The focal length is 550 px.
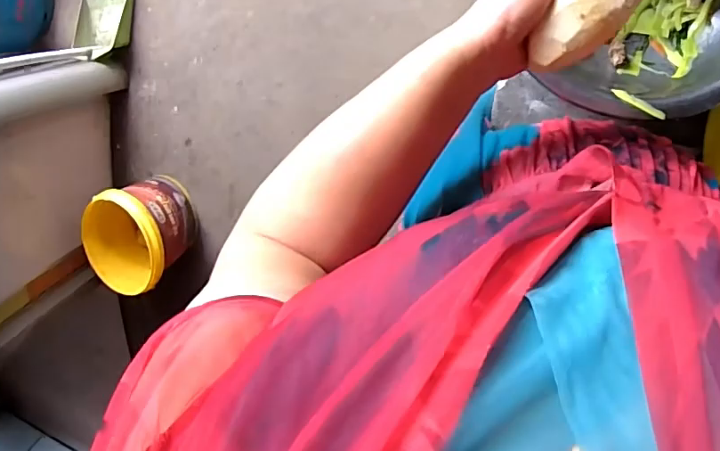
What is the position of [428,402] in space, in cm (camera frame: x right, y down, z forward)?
(2.3, 6.7, 20.0)

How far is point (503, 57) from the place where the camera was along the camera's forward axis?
0.345m

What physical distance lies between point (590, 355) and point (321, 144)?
0.752 ft

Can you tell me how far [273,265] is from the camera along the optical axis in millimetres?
345

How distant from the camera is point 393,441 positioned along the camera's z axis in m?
0.191

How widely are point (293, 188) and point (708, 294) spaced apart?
0.850 ft

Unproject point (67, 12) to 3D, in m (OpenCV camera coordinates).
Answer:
(-1.153, -0.704, 1.730)

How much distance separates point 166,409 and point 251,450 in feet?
0.143

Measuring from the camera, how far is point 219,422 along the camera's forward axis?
201 millimetres

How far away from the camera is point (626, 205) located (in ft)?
0.865

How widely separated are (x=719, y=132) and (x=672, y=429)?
53.6 centimetres

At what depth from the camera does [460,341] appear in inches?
8.63

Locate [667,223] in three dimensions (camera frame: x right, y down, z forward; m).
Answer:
(0.155, 0.001, 0.247)

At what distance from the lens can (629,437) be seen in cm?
18.6

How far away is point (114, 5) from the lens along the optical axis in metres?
1.631

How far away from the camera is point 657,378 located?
7.68 inches

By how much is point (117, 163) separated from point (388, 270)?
6.058ft
